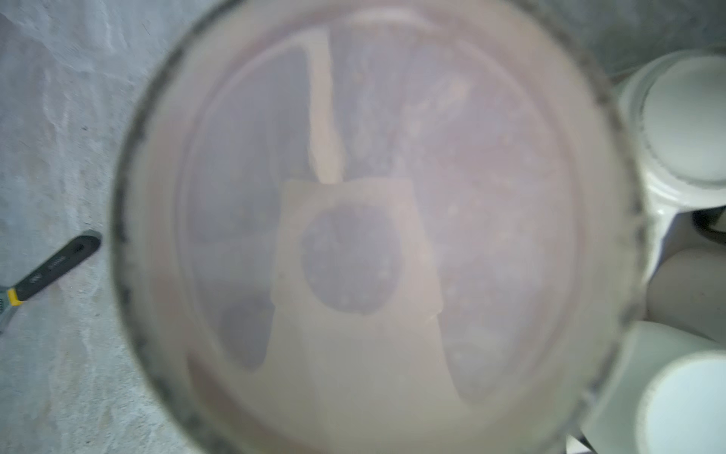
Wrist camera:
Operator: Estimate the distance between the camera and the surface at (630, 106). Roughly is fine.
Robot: 140 mm
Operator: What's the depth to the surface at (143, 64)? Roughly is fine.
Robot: 270 mm
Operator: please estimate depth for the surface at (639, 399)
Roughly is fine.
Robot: 110 mm
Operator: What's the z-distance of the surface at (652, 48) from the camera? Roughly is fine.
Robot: 219 mm
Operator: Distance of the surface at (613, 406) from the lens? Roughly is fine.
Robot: 117 mm
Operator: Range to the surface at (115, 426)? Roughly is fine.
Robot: 238 mm
